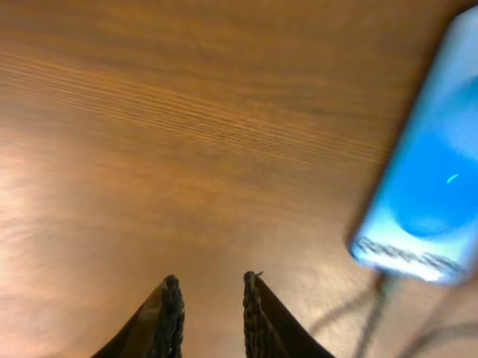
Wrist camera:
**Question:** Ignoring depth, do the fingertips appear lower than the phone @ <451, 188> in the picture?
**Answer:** Yes

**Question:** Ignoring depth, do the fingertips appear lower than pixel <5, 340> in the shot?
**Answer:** No

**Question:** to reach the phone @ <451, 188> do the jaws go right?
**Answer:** Yes

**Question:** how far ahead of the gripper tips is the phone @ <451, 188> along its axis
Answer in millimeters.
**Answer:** 92

